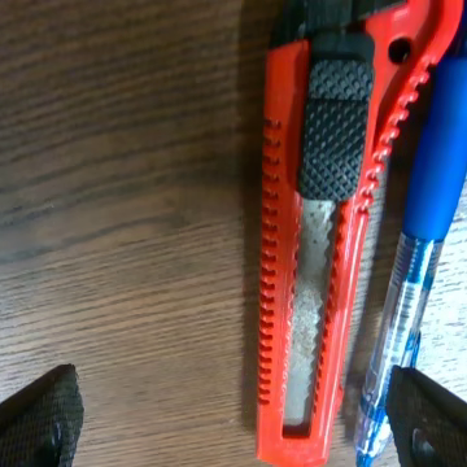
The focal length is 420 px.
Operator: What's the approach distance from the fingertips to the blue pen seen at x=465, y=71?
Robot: 2.1 cm
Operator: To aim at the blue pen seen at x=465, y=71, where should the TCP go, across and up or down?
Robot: 4.7 cm right / 6.5 cm up
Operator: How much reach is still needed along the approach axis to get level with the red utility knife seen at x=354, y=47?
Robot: 2.0 cm
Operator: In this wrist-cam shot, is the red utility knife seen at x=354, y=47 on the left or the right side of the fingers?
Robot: Right
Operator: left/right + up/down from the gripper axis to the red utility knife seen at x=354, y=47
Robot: 2.4 cm right / 7.0 cm up
